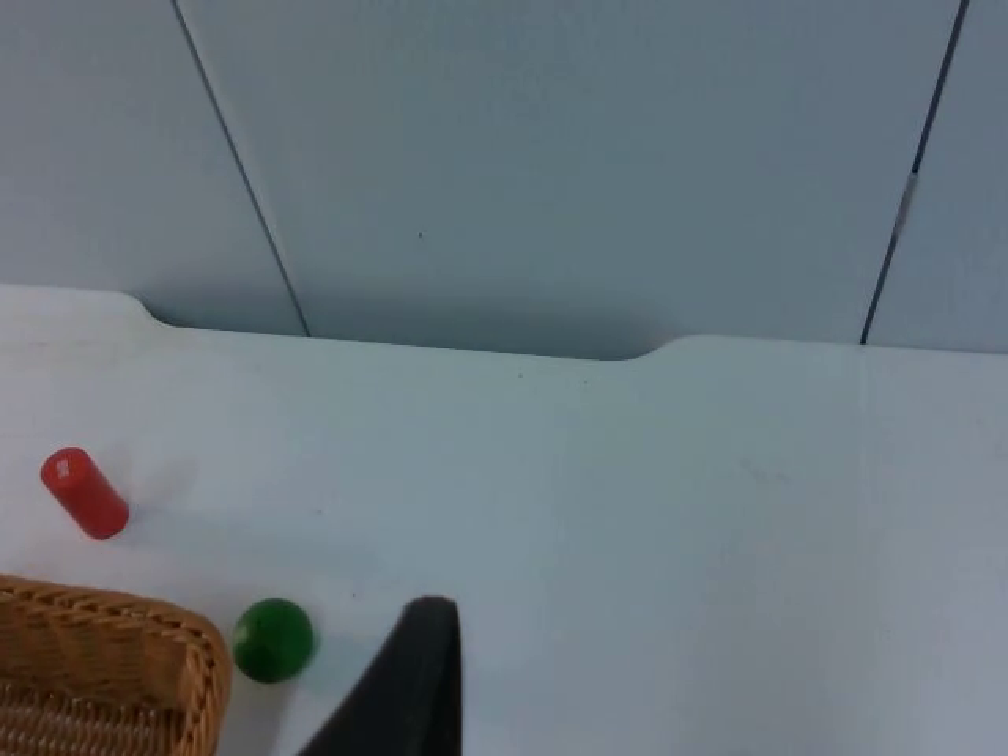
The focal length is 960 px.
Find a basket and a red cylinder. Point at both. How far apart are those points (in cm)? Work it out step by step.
Basket: pixel (106, 673), depth ≈ 50.4 cm
Red cylinder: pixel (71, 476), depth ≈ 56.6 cm
Difference in the image plane ≈ 10.8 cm
Depth difference = 56.6 − 50.4 = 6.2 cm
Distance = √(difference in the image plane² + depth difference²) = √(10.8² + 6.2²) = 12.5 cm
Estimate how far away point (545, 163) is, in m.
0.562
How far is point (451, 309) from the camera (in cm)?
69.0
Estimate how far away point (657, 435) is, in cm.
61.1
